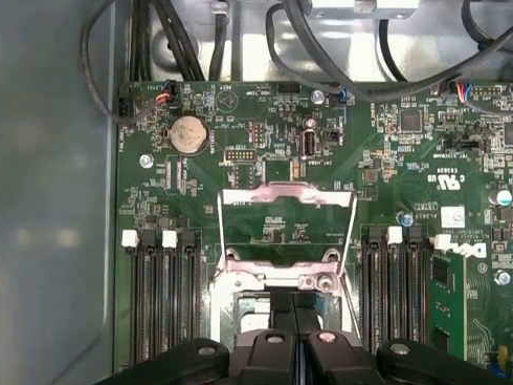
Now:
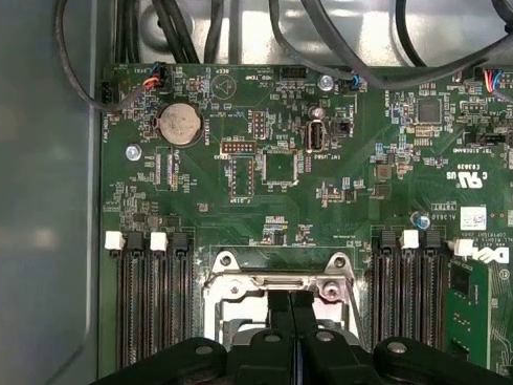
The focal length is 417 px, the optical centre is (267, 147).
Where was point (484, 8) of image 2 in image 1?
[457, 29]
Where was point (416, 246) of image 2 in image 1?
[400, 241]
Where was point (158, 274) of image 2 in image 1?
[169, 269]
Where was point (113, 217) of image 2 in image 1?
[128, 219]
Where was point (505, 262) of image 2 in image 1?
[482, 257]
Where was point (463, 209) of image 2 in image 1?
[443, 208]
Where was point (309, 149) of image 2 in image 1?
[303, 156]
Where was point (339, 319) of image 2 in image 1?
[334, 310]
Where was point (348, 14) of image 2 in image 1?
[337, 36]
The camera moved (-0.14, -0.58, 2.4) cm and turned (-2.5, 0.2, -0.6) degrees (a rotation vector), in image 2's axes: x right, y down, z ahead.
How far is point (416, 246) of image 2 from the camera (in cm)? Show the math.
Match in image 1: (400, 241)
Lens distortion: small
Corrected for the turn = (400, 241) rotated by (2.5, -0.2, 0.6) degrees = (396, 223)
Disparity in y = 223 − 246 = -23 px
Pixels from centre = 223 − 147 = 76 px
Depth = (focal length × move down − pixels from centre × move ahead) ÷ disparity = (417 × (-0.58) − 76 × 2.4) ÷ (-23) = (-241.86 − 182.4) ÷ (-23) = -424.26 ÷ (-23) = 18.4 cm
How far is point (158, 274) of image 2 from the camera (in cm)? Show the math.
Match in image 1: (169, 269)
Lens distortion: small
Corrected for the turn = (169, 269) rotated by (2.5, -0.2, 0.6) degrees = (167, 249)
Disparity in y = 249 − 274 = -25 px
Pixels from centre = 249 − 147 = 102 px
Depth = (focal length × move down − pixels from centre × move ahead) ÷ disparity = (417 × (-0.58) − 102 × 2.4) ÷ (-25) = (-241.86 − 244.8) ÷ (-25) = -486.66 ÷ (-25) = 19.5 cm
